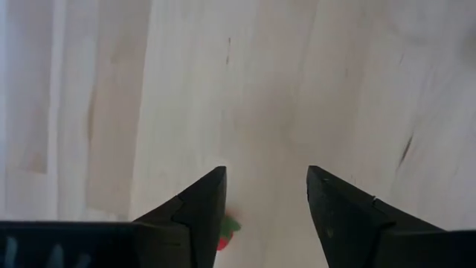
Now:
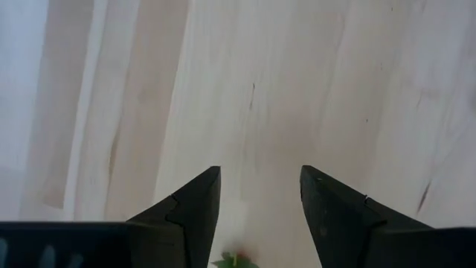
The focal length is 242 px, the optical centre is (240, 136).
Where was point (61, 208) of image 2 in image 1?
[45, 175]
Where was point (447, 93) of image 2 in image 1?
[433, 44]
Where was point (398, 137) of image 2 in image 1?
[380, 93]
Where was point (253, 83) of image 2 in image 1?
[229, 39]
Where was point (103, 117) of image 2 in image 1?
[78, 82]
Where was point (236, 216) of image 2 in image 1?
hidden
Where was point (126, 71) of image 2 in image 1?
[96, 32]
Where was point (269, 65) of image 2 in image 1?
[245, 20]
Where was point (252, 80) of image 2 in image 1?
[227, 36]
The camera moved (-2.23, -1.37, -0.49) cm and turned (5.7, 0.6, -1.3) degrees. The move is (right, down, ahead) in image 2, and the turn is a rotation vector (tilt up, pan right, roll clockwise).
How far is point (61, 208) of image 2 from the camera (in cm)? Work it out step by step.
Same point in image 1: (45, 175)
Lens distortion: small
With the camera's turn undone = (45, 175) rotated by (-5.7, -0.6, 1.3) degrees = (36, 196)
Shift in x = 36 - 61 = -25 px
Pixels from centre = 36 - 240 = -204 px
Depth = (focal length * move right - pixels from centre * move ahead) / shift = (242 * (-2.23) - (-204) * (-0.49)) / (-25) = (-539.66 - 99.96) / (-25) = -639.62 / (-25) = 25.6 cm
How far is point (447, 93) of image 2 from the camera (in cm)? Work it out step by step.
Same point in image 1: (433, 44)
Lens distortion: small
With the camera's turn undone = (433, 44) rotated by (-5.7, -0.6, 1.3) degrees = (425, 75)
Shift in x = 425 - 447 = -22 px
Pixels from centre = 425 - 240 = 185 px
Depth = (focal length * move right - pixels from centre * move ahead) / shift = (242 * (-2.23) - 185 * (-0.49)) / (-22) = (-539.66 - (-90.65)) / (-22) = -449.01 / (-22) = 20.4 cm
